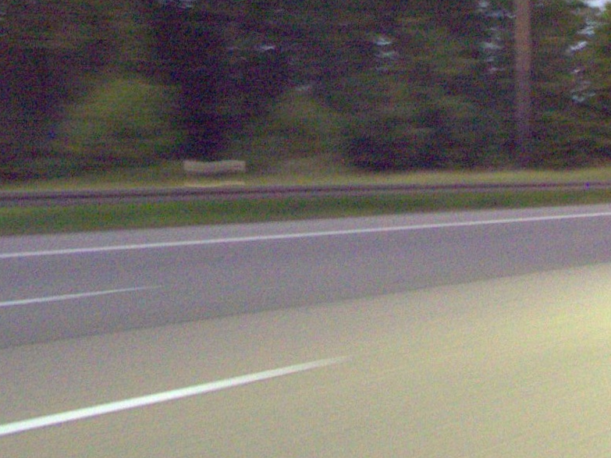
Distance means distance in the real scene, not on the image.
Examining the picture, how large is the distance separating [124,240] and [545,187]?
50.7ft

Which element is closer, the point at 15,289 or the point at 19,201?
the point at 15,289

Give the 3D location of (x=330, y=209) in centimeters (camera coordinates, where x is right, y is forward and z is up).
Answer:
(67, 1977, 49)

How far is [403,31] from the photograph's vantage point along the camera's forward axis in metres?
42.0

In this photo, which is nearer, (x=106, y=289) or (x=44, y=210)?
(x=106, y=289)

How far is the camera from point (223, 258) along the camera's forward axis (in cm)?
1156

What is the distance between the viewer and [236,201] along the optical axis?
62.3 ft

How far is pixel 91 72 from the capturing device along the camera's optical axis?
3330 cm

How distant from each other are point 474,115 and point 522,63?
4634 mm

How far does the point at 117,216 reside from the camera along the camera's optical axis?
666 inches

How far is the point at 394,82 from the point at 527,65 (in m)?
15.0

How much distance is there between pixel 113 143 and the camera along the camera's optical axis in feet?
93.9

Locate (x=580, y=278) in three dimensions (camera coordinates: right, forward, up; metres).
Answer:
(3.43, 9.44, -0.60)

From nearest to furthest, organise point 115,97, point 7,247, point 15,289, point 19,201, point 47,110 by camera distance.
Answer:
point 15,289 → point 7,247 → point 19,201 → point 115,97 → point 47,110

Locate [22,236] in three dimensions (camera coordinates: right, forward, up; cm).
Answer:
(-519, 1483, -10)

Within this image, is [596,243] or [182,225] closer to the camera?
[596,243]

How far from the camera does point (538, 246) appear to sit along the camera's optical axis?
12907 mm

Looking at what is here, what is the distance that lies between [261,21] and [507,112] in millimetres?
17589

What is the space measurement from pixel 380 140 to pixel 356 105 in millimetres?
4030

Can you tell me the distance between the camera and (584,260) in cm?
1107

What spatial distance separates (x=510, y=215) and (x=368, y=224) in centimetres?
478

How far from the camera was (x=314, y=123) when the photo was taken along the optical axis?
3552 cm

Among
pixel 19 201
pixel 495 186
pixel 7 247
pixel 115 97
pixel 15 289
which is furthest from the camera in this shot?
pixel 115 97
